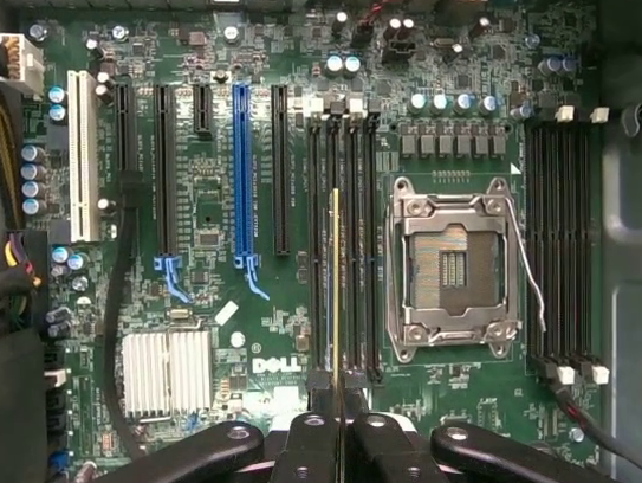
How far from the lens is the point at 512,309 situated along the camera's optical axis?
0.27 m

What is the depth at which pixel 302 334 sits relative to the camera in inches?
10.11

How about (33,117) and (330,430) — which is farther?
(33,117)

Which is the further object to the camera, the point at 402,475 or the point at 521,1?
the point at 521,1

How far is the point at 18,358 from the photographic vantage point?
198 millimetres

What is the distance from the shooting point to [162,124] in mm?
240

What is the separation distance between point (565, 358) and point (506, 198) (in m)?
0.10

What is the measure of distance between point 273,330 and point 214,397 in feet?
0.16

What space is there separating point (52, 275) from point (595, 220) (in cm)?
30.1

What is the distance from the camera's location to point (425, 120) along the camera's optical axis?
0.862ft

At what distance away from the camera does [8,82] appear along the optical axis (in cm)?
21.7

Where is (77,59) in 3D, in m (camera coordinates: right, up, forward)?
(-0.129, 0.096, 0.241)

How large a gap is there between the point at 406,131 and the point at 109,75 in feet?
0.53

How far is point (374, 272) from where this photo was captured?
0.26m

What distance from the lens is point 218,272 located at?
0.823ft

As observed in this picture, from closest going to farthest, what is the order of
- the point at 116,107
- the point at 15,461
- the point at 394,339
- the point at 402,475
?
the point at 402,475, the point at 15,461, the point at 116,107, the point at 394,339

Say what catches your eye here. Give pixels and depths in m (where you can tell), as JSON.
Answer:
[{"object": "silver heatsink", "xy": [164, 369], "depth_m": 0.242}, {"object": "ram", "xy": [337, 296]}, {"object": "empty CPU socket", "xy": [451, 261], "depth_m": 0.263}]

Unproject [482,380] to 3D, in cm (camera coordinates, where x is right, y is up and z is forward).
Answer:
(9.3, -8.0, 26.9)
